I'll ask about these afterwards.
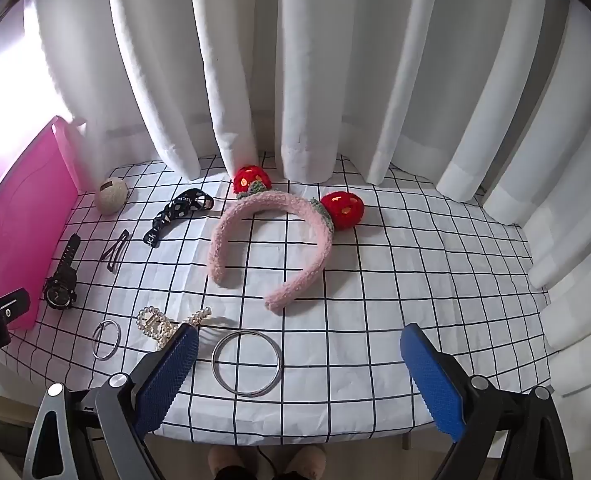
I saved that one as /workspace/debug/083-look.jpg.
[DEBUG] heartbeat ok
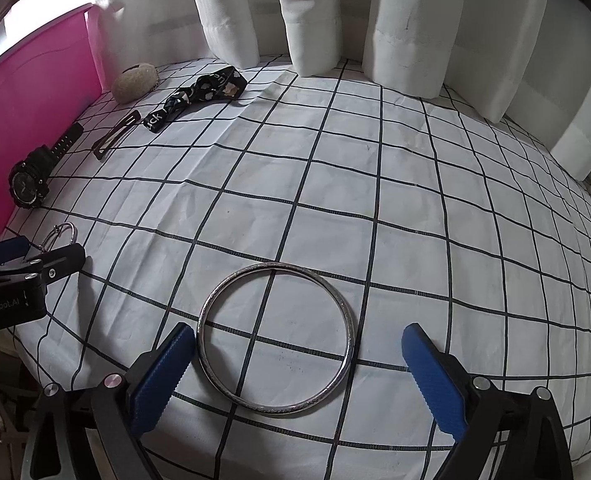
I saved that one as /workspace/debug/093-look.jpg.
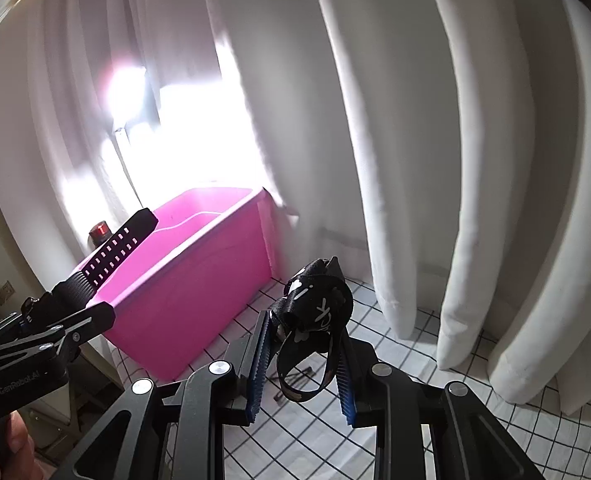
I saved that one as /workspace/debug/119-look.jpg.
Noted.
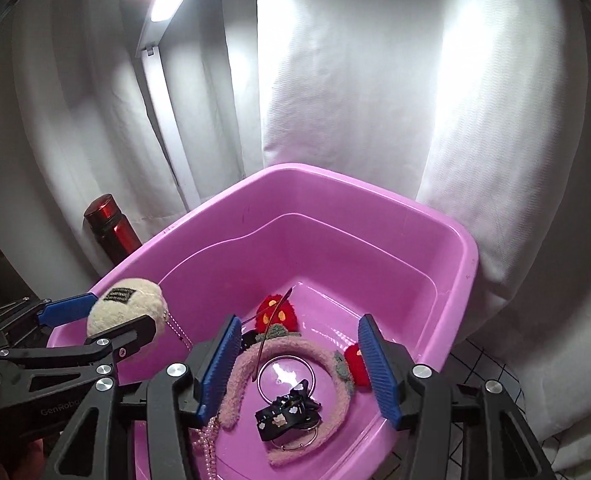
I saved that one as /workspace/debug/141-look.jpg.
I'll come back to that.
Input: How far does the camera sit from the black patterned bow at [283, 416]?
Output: around 21.5 centimeters
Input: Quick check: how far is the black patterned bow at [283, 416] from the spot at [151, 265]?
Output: around 20.3 centimeters
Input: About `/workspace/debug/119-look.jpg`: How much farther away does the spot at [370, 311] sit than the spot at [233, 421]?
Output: around 33.1 centimeters
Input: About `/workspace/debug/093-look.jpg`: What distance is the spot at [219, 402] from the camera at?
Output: around 9.2 centimeters
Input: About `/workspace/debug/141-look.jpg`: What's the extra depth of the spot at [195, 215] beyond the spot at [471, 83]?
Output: around 12.5 centimeters
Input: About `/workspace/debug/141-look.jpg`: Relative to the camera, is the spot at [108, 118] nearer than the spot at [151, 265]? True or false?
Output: false
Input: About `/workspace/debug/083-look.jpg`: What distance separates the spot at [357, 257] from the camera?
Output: around 32.4 centimeters
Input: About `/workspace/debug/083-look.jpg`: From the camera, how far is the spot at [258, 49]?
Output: around 29.2 centimeters
